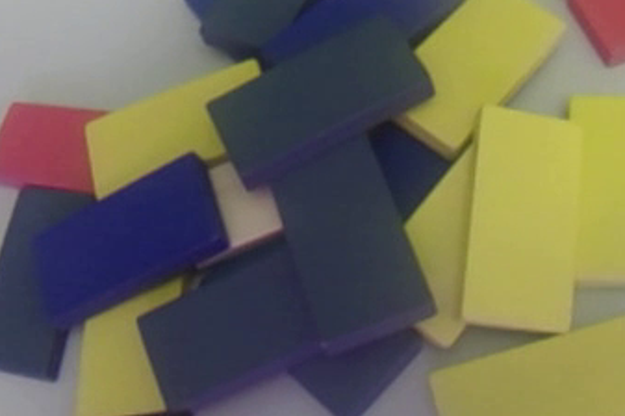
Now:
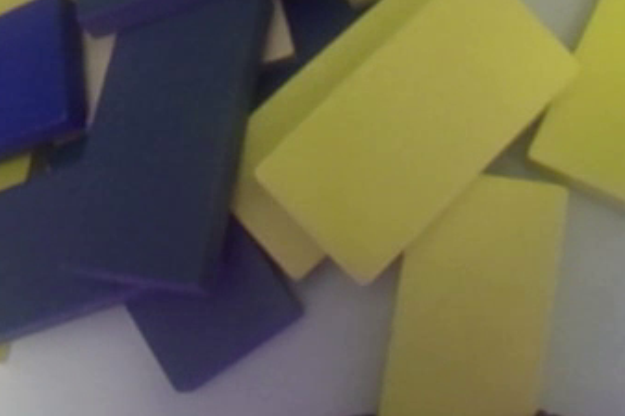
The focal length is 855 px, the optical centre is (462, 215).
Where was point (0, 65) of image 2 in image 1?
[151, 212]
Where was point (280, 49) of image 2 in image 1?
[379, 174]
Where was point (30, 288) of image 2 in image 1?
[208, 366]
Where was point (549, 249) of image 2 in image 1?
[583, 279]
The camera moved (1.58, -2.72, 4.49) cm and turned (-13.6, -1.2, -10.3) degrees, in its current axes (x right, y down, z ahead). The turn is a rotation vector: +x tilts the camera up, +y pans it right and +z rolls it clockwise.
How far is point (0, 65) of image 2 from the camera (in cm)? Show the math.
Same point in image 1: (151, 212)
Lens distortion: too large to triangulate
Depth ≈ 11.1 cm
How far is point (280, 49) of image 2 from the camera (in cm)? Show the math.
Same point in image 1: (379, 174)
Lens distortion: small
Without the rotation = (379, 174) rotated by (13.6, 1.2, 10.3) degrees = (422, -48)
Shift in x = 422 − 280 = 142 px
Pixels from centre = 422 − 462 = -40 px
Depth = (focal length × move right − pixels from centre × move ahead) / shift = (855 × 1.58 − (-40) × 4.49) / 142 = (1350.9 − (-179.6)) / 142 = 1530.5 / 142 = 10.8 cm
